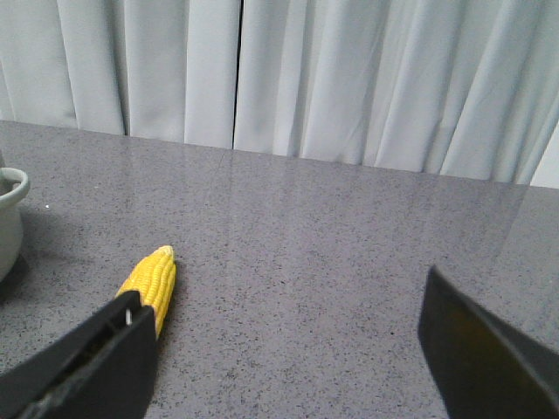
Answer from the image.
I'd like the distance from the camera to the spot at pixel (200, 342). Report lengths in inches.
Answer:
approximately 15.9 inches
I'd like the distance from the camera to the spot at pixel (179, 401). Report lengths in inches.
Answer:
approximately 13.8 inches
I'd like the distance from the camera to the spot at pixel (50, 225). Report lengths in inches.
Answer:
approximately 21.2 inches
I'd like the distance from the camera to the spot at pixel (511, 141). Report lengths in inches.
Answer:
approximately 31.3 inches
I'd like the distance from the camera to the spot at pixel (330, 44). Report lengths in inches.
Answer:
approximately 27.9 inches
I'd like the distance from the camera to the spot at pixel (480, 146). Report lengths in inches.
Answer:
approximately 31.3 inches
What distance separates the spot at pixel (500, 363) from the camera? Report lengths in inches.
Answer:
approximately 3.0 inches
